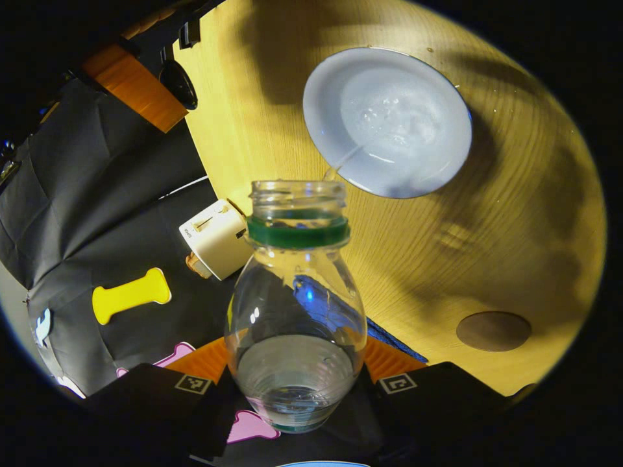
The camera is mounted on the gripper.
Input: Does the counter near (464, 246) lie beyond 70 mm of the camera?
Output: yes
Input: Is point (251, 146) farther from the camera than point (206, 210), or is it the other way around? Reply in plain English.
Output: Of point (251, 146) and point (206, 210), the more remote from the camera is point (206, 210).
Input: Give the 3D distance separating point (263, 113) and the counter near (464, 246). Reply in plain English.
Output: In the real scene, point (263, 113) and the counter near (464, 246) are separated by 254 mm, point to point.
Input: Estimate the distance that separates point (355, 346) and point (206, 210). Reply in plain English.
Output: The estimated distance from point (206, 210) to point (355, 346) is 470 mm.
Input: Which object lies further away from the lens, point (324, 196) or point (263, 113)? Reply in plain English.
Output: Of point (324, 196) and point (263, 113), the more distant from the viewpoint is point (263, 113).
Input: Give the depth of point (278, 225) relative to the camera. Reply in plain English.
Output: The estimated depth of point (278, 225) from the camera is 75 mm.
